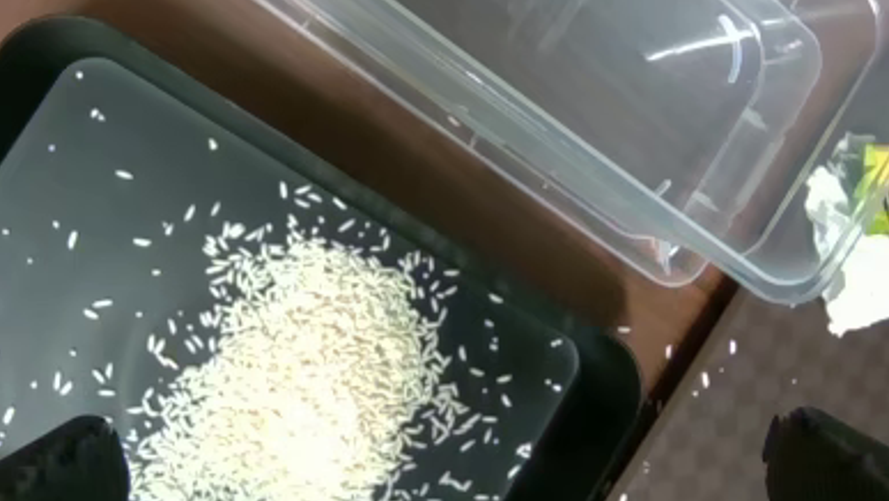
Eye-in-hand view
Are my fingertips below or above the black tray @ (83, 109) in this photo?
below
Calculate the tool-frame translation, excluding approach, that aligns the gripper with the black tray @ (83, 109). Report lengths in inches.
5.2 inches to the left / 0.9 inches down
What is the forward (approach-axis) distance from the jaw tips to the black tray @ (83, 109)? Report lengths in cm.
19.3 centimetres
